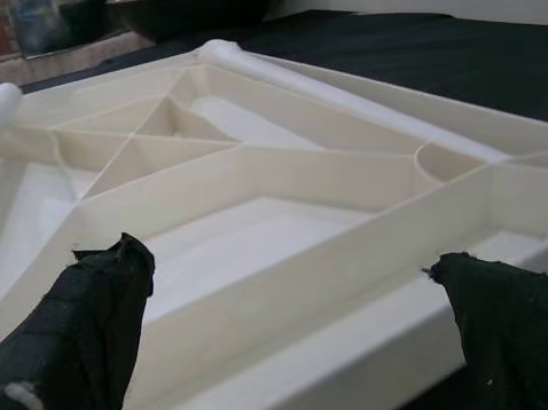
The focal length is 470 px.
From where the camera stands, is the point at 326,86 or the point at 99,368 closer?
the point at 99,368

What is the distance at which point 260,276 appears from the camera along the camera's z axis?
143 mm

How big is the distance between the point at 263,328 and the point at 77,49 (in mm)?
1005

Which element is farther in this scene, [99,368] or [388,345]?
[388,345]

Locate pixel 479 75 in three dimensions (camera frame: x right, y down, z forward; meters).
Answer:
(0.191, -0.120, 0.432)

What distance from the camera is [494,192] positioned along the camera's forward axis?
0.591ft

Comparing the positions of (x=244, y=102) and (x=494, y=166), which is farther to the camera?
(x=244, y=102)

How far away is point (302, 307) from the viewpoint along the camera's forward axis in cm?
15.3

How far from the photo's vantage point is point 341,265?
0.509ft

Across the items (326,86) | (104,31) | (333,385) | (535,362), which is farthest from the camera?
(104,31)

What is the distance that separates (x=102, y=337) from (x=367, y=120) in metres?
0.202

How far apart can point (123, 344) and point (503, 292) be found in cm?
6.7

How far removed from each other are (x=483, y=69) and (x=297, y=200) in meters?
0.310

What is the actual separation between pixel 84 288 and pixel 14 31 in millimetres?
1076

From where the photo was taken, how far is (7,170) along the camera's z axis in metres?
0.321

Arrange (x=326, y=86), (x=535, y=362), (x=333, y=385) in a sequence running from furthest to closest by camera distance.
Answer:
(x=326, y=86), (x=333, y=385), (x=535, y=362)

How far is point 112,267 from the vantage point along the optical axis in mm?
83

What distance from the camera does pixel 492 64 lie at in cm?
45.8

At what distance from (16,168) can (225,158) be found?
177 millimetres

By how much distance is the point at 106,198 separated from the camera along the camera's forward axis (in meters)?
0.212

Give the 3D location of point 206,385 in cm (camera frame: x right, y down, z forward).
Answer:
(-2.0, 5.3, 13.6)

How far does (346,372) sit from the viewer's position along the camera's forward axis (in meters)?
0.116

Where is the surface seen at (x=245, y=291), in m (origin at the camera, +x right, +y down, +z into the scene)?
(-0.009, 0.027, 0.142)
